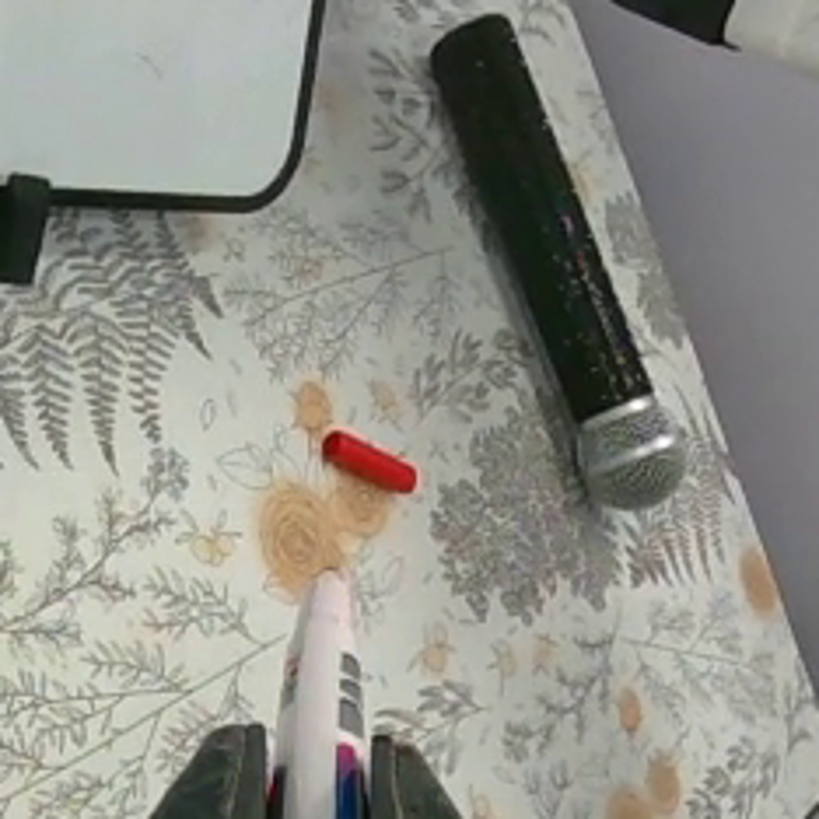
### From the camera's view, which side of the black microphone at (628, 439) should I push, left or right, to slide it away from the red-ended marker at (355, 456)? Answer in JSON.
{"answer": "left"}

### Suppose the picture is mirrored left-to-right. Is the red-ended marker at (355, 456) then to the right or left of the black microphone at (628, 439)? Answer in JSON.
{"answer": "right"}

